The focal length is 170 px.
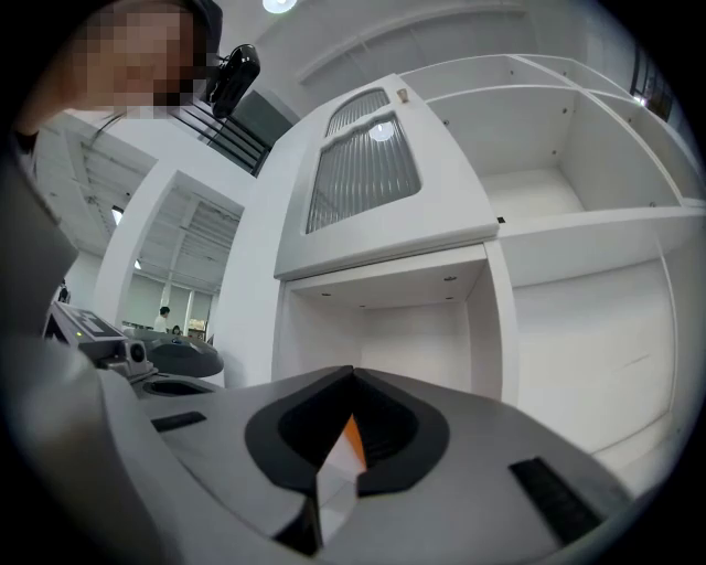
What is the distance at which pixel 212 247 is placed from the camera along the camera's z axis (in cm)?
223.5

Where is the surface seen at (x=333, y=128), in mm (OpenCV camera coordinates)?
(-49, -370, 318)

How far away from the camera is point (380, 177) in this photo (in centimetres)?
19.3

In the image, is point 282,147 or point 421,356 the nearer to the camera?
point 421,356

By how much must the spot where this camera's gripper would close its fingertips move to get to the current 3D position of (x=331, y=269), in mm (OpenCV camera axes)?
(-22, -68, 104)

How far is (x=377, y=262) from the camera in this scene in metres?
0.181

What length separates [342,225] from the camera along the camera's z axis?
0.652 feet

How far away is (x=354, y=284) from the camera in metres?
0.209

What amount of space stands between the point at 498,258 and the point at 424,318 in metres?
0.234

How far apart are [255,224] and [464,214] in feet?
4.300

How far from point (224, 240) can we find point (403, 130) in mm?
2800

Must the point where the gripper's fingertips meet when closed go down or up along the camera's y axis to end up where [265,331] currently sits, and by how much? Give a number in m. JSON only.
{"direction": "down", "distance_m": 0.161}

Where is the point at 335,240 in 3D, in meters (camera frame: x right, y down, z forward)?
(-0.022, -0.050, 0.199)

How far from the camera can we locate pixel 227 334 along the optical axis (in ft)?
2.878

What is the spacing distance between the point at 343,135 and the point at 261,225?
932mm

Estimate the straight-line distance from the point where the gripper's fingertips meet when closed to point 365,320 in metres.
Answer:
0.296

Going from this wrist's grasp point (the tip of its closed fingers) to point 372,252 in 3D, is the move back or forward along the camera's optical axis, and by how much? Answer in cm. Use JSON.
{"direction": "forward", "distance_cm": 6.3}

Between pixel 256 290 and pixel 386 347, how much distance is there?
723mm

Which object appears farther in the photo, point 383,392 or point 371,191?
point 371,191

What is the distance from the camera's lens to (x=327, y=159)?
0.916ft

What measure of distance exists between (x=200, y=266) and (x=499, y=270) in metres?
4.299

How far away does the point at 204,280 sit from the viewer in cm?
349.5

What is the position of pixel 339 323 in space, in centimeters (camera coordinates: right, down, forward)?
(-2.9, 8.4, 32.3)

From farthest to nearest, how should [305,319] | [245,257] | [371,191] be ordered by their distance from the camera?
[245,257] > [305,319] > [371,191]

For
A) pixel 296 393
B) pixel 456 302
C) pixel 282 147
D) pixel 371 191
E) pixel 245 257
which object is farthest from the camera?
pixel 282 147

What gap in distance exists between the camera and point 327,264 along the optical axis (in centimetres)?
20.1
